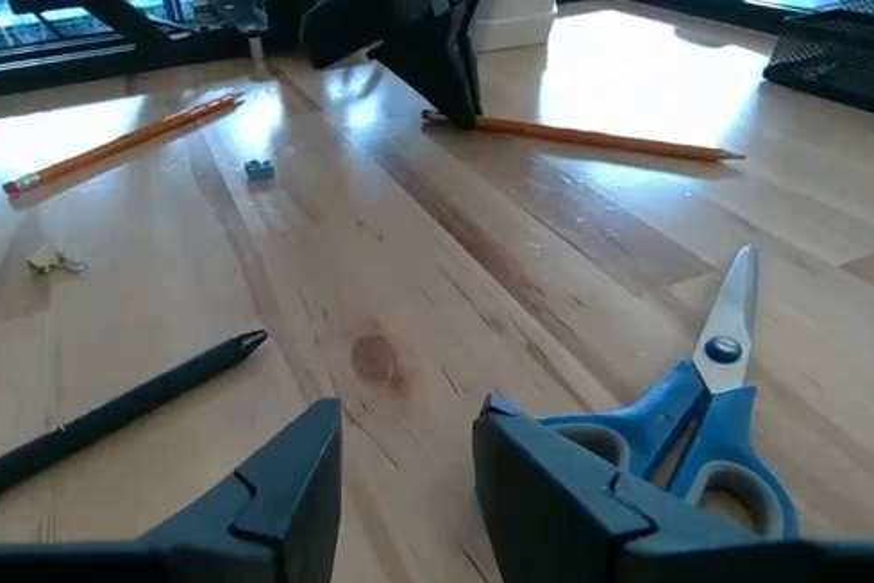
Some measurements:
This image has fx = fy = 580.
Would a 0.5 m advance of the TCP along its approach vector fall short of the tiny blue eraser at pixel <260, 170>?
no

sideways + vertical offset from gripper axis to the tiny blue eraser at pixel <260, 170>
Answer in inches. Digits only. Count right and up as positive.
-2.7, 0.9

